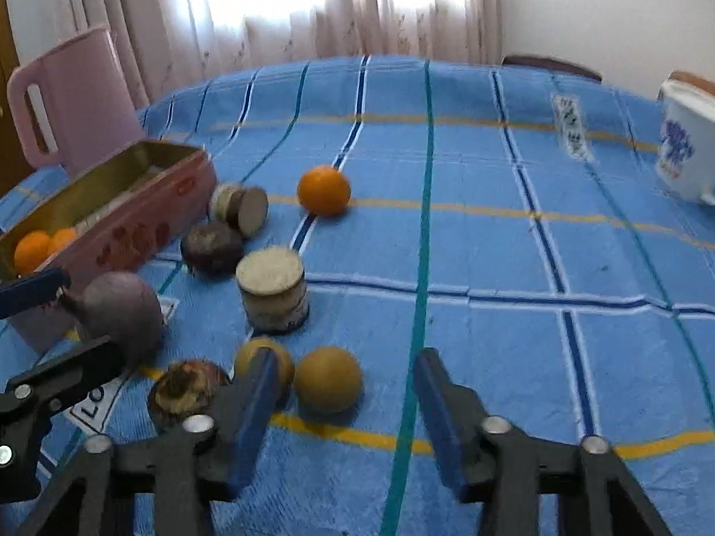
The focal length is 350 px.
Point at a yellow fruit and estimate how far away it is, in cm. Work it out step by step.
Position in the image: (328, 378)
Endpoints: (295, 380), (362, 380)
Size in the image = 362 - 295 = 67 px
Real size ≈ 2.5 cm
Distance from the camera = focal length · real size / size in the image = 350 · 2.5 / 67 = 13.1 cm
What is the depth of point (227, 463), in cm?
6.6
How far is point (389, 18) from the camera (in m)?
1.334
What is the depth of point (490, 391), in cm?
12.8
